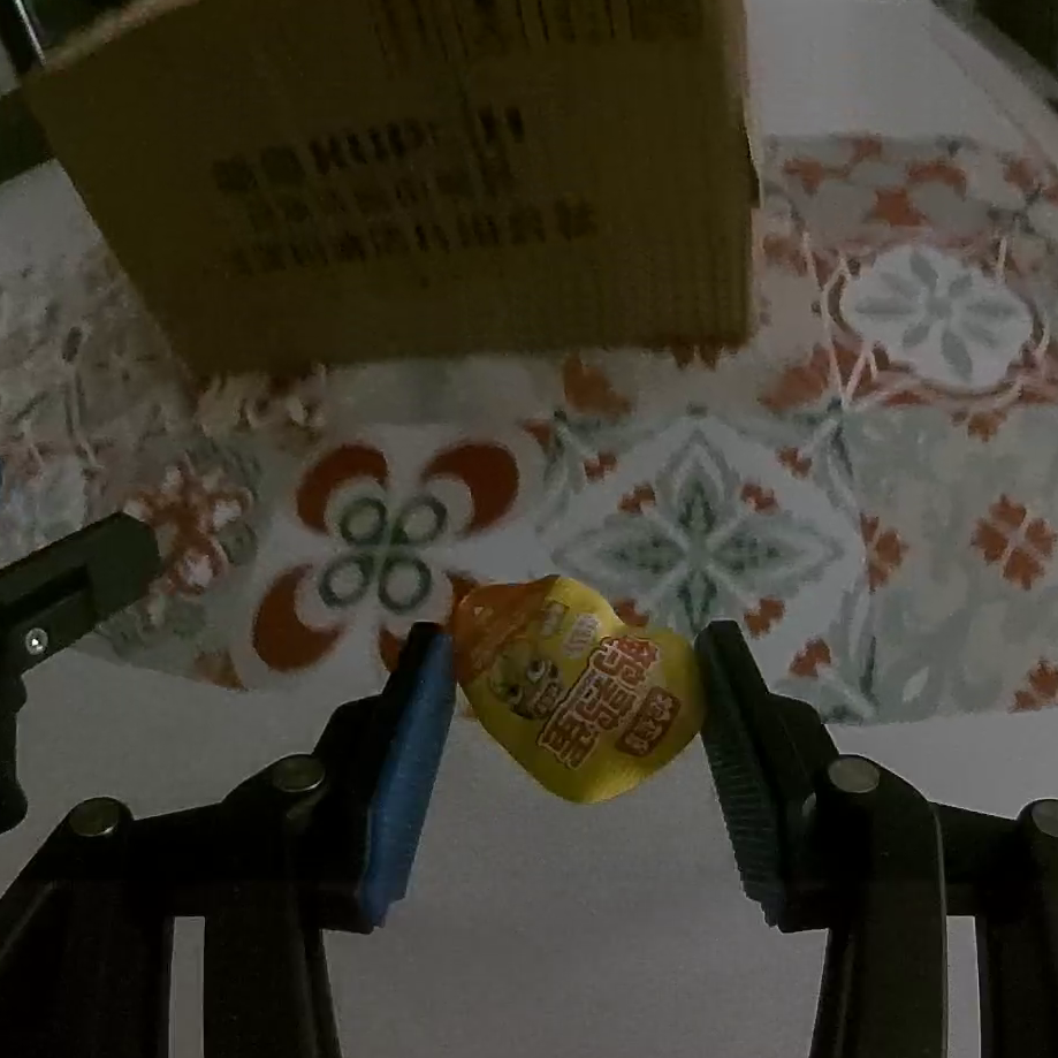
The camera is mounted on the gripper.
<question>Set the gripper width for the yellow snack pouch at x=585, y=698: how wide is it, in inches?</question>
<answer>About 1.1 in, judging by the image.</answer>
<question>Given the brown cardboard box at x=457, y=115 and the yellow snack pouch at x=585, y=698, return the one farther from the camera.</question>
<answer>Looks like the brown cardboard box.</answer>
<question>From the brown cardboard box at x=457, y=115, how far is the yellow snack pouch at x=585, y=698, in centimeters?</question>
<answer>It comes to 14.8 cm.</answer>
